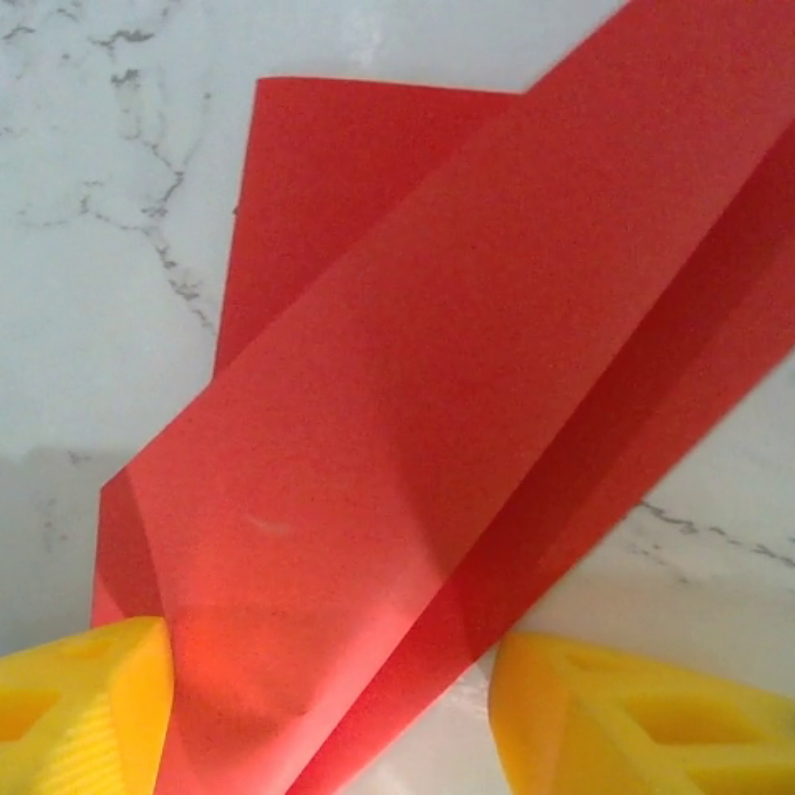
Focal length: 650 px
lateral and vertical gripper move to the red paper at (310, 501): 4 millimetres left, then 21 millimetres up
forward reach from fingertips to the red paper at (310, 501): 8 millimetres
